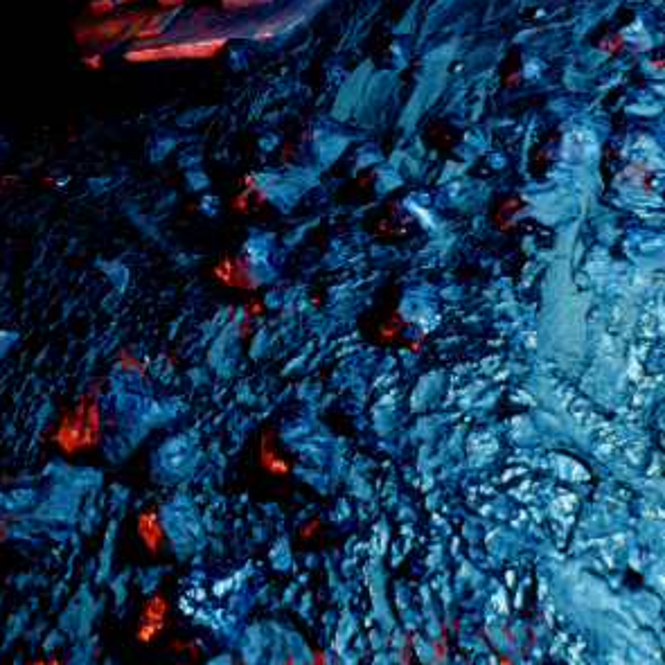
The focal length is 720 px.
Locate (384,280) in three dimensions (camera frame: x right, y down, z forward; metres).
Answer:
(0.16, -0.19, 2.44)

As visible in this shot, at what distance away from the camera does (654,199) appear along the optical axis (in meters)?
2.40

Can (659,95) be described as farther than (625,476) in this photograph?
Yes

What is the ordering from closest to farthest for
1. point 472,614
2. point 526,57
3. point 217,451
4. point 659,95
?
point 472,614
point 217,451
point 659,95
point 526,57

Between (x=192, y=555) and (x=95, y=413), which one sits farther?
(x=95, y=413)

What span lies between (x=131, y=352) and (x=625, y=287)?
1539 mm

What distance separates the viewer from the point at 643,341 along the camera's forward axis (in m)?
2.12

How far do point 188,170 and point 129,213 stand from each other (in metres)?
0.32

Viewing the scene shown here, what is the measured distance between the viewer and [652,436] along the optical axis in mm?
1962

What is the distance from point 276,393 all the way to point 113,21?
3.47 metres

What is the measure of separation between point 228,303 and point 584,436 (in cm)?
116

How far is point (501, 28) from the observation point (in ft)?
10.8

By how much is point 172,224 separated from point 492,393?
153 cm

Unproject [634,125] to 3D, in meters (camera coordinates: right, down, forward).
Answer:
(1.04, -0.73, 2.54)

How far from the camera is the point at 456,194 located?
2.66 metres

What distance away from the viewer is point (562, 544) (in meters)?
1.78

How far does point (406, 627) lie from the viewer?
174 cm

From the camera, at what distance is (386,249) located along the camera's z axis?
2.55 m

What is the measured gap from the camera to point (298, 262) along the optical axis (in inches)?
102

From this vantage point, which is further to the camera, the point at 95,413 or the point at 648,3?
the point at 648,3

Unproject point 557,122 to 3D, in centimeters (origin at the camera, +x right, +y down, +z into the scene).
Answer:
(81, -77, 262)

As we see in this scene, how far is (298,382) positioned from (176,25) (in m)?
2.87

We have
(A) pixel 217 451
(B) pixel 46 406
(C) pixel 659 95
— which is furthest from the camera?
(C) pixel 659 95
